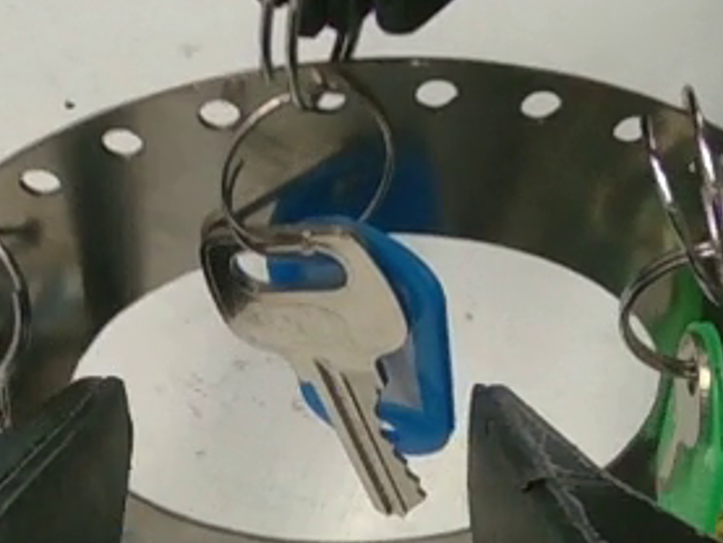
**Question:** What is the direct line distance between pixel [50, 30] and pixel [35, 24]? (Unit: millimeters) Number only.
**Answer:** 12

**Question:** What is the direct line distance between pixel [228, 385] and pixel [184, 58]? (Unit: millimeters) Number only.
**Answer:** 238

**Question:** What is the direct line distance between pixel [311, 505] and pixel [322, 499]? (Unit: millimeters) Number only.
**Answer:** 5

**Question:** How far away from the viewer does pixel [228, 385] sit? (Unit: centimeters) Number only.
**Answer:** 48.7

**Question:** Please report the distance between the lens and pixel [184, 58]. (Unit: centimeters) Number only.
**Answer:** 64.6

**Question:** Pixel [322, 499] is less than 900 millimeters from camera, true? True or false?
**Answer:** true

